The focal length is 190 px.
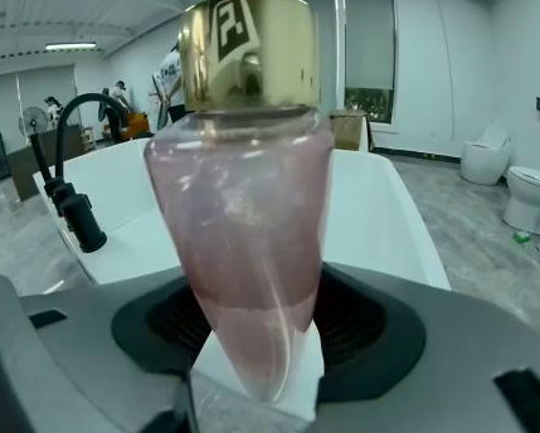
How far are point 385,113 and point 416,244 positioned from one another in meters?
2.943

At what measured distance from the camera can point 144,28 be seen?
2.471 m

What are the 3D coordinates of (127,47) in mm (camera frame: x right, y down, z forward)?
(-3878, -4227, 3030)

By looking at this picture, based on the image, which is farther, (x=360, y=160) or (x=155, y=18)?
(x=155, y=18)

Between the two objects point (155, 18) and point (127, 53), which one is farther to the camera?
point (127, 53)

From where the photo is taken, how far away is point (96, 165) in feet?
2.659

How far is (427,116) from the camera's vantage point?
1.953 meters

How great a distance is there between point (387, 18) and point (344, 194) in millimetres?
3076

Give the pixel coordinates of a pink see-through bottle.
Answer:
(244, 219)

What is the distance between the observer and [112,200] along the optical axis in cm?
91.3

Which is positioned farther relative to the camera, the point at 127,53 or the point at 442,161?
the point at 127,53

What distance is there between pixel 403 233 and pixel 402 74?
290.2 cm

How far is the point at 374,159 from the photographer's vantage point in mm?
584

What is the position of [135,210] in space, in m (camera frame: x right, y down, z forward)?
(-0.823, -0.002, 1.039)

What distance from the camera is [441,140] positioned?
201.9cm

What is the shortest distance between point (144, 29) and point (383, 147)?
18.228ft

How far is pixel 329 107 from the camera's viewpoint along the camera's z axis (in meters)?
2.496

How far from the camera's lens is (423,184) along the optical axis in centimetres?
159.9
